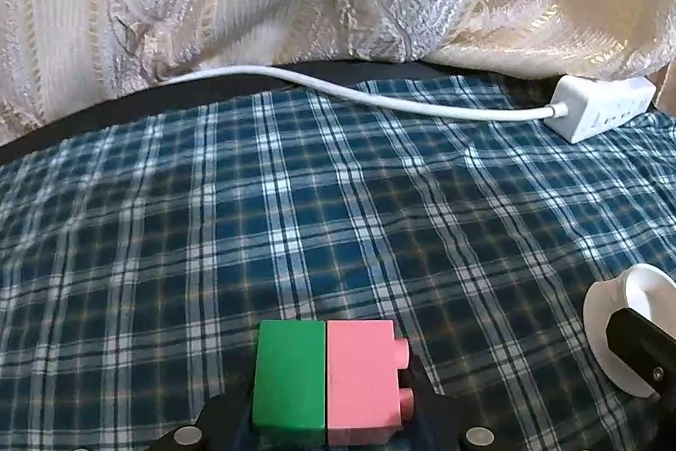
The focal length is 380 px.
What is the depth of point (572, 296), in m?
0.149
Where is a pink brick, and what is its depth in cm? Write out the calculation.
Position in the image: (366, 357)
Opposite edges: (326, 383), (397, 383)
Size in pixels = 397 − 326 = 71 px
Real size ≈ 1.9 cm
Depth = focal length × real size ÷ size in pixels = 380 × 1.9 ÷ 71 = 10.2 cm
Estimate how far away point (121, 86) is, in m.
0.241
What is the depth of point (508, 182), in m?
0.194
